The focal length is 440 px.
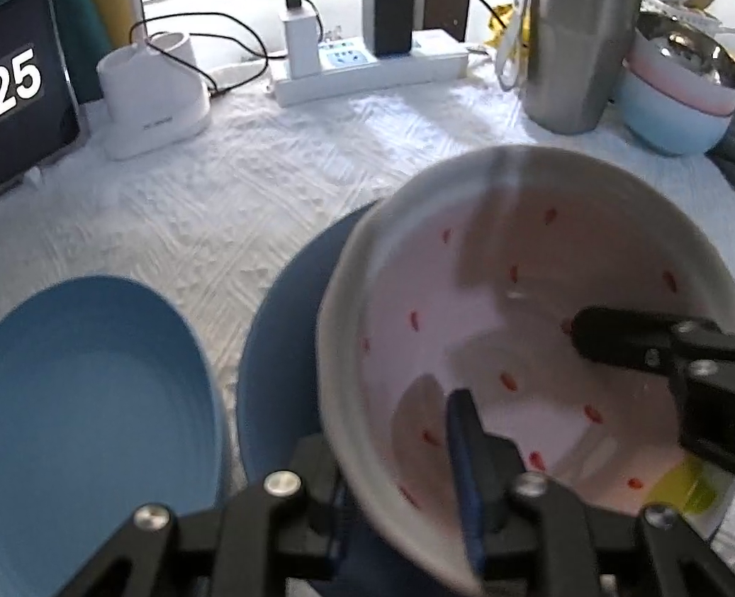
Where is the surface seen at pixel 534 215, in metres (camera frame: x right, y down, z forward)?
(0.052, -0.026, 0.127)

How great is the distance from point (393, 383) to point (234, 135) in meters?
0.280

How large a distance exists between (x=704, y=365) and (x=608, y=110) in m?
0.370

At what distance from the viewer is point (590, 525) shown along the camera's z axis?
6.5cm

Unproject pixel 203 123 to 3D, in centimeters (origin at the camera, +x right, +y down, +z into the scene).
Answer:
(-14.2, -14.8, 33.1)

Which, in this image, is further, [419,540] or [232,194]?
[232,194]

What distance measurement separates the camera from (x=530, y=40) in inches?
11.05

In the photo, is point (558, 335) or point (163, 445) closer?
point (558, 335)

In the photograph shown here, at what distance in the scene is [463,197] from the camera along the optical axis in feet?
0.395

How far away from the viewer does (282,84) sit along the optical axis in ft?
1.091

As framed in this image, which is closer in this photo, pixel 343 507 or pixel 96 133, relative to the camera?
pixel 343 507

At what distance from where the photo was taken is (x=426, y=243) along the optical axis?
4.84 inches

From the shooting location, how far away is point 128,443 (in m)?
0.178

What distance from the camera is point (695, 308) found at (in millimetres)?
103

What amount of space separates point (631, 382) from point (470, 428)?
0.215ft

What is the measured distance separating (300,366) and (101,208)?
252mm

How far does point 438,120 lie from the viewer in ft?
1.080

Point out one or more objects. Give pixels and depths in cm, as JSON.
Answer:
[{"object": "dark blue plate", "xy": [290, 348], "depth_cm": 13.1}, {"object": "white bowl", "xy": [517, 320], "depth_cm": 14.2}, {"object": "whole light blue plate", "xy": [77, 440], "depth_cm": 17.8}]
